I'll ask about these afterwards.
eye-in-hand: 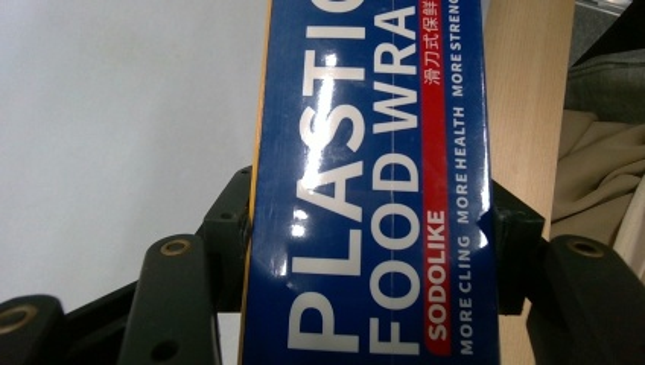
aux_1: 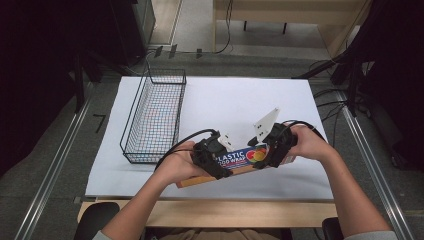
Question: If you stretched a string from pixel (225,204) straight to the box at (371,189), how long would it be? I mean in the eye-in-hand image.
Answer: The distance of pixel (225,204) from the box at (371,189) is about 0.035 metres.

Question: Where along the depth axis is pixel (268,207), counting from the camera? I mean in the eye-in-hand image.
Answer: The depth at pixel (268,207) is 0.078 metres.

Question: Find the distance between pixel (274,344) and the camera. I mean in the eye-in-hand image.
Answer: From the lens, pixel (274,344) is about 0.070 metres away.

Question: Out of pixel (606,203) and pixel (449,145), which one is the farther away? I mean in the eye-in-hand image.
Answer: Out of pixel (606,203) and pixel (449,145), the one further from the camera is pixel (606,203).

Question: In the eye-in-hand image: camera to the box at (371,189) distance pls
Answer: The distance from the camera to the box at (371,189) is 0.078 metres.

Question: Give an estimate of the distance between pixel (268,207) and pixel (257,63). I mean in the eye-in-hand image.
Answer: The vector from pixel (268,207) to pixel (257,63) has a length of 0.150 metres.

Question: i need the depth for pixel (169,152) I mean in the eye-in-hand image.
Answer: The depth of pixel (169,152) is 0.187 metres.

